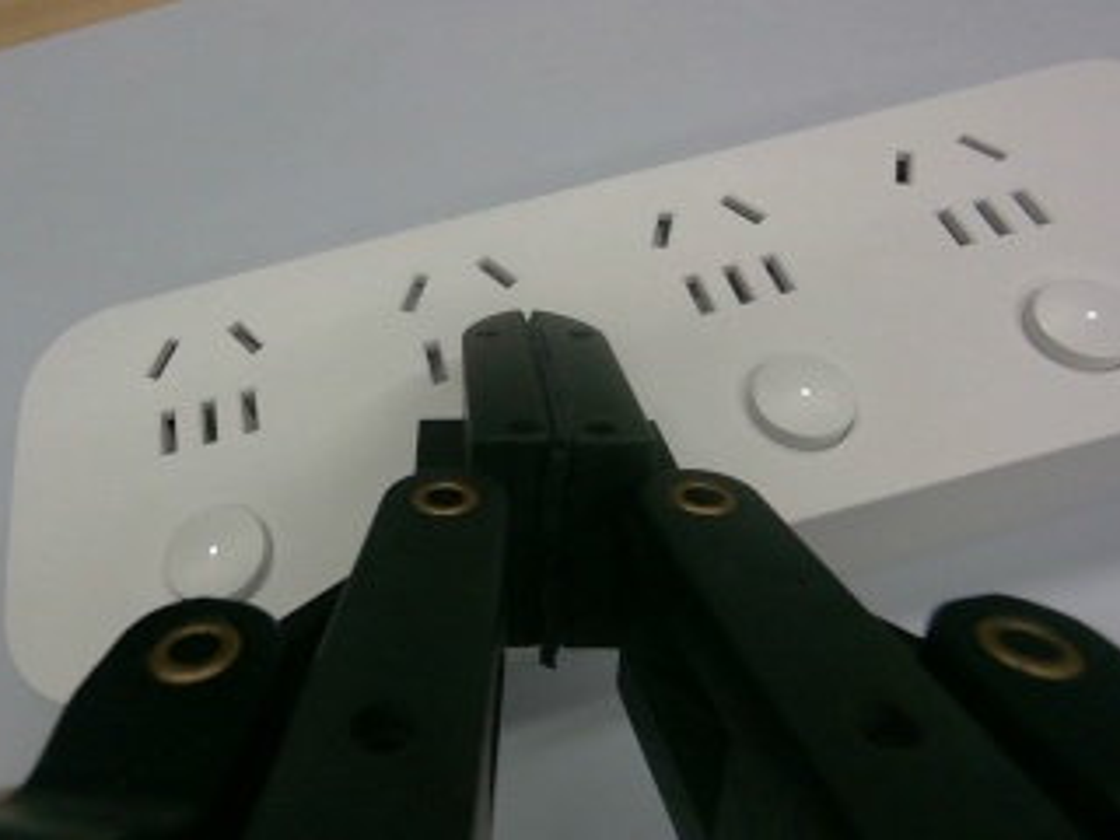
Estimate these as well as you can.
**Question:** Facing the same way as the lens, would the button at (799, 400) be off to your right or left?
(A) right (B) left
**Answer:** (A)

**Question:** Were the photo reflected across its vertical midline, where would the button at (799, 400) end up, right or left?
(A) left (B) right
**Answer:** (A)

